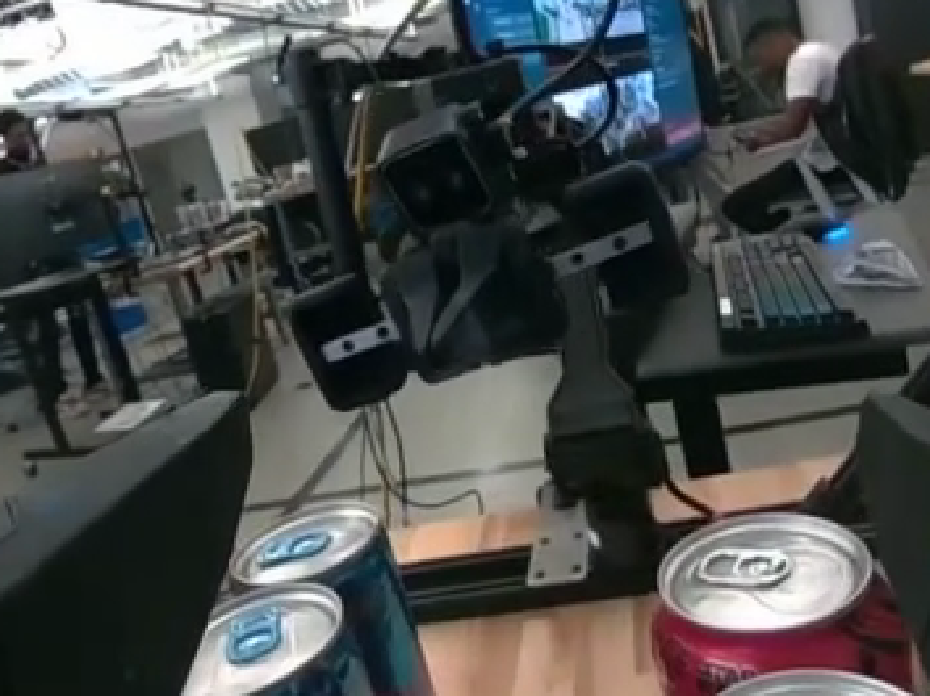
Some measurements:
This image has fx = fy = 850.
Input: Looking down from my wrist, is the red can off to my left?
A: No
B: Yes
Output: A: No
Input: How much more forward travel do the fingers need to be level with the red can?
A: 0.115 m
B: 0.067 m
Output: B: 0.067 m
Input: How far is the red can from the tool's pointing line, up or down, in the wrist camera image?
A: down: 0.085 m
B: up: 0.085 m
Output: A: down: 0.085 m
